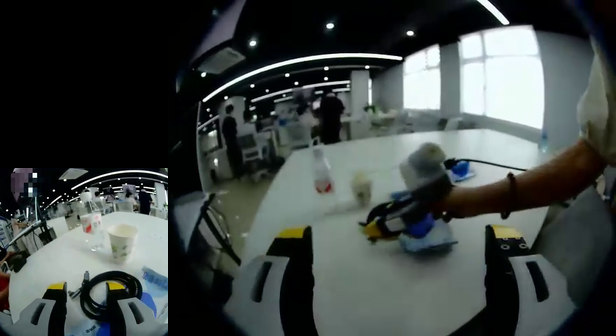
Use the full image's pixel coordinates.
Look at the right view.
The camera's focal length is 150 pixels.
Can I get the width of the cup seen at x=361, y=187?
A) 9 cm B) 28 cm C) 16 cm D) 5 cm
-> D) 5 cm
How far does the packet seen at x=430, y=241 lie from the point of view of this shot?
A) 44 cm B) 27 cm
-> B) 27 cm
